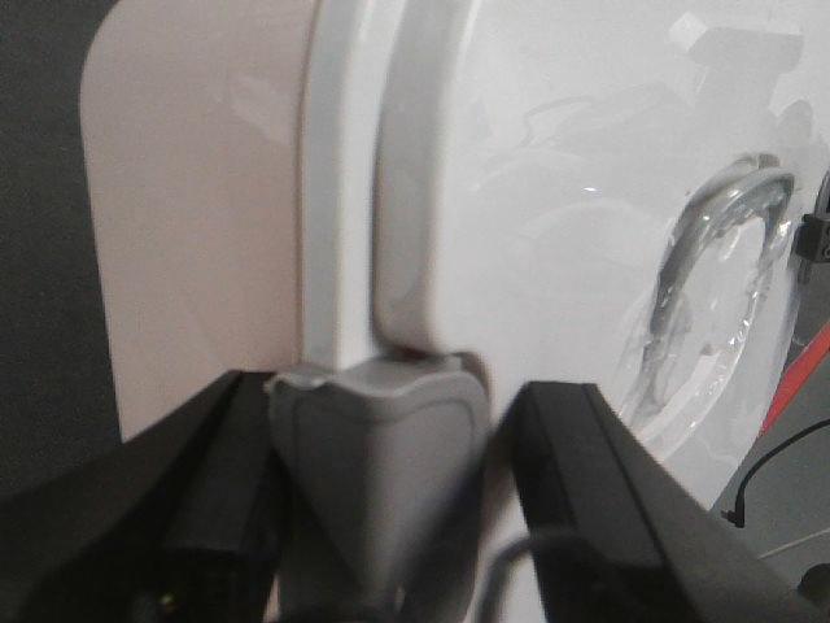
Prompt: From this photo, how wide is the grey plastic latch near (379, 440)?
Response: That'd be about 29 mm.

